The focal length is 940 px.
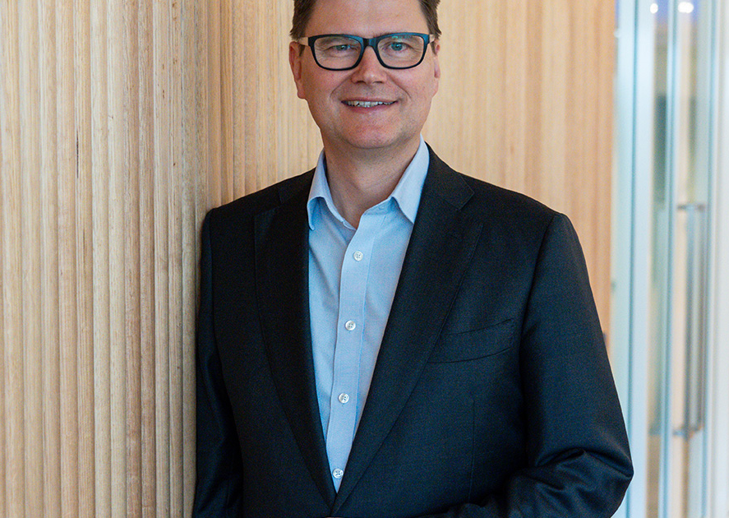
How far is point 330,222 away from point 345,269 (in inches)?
4.1

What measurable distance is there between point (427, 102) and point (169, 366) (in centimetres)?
57

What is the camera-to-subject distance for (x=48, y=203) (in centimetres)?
123

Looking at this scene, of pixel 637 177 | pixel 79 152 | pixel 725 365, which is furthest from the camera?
pixel 725 365

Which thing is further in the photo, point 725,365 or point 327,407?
point 725,365

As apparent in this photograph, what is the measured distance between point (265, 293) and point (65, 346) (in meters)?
0.31

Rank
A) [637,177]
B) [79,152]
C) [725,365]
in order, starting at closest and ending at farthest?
[79,152] < [637,177] < [725,365]

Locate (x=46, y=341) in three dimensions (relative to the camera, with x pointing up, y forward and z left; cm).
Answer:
(-11, 123, 42)

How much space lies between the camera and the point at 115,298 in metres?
1.34

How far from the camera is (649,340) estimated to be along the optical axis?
11.7ft

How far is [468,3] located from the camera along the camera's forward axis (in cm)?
214

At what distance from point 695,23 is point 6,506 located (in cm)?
377

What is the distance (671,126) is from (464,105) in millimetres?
1903

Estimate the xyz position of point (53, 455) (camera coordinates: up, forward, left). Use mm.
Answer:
(-264, 1247, 417)

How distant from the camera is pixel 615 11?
114 inches

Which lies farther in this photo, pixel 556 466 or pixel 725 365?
pixel 725 365

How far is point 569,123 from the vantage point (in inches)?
103

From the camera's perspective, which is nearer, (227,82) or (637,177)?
(227,82)

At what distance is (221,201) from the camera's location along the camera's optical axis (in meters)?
1.54

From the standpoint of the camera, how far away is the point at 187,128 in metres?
1.45

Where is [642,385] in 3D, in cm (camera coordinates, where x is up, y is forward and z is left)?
(-43, 322, -95)

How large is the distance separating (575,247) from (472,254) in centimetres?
17

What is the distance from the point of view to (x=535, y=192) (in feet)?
8.06
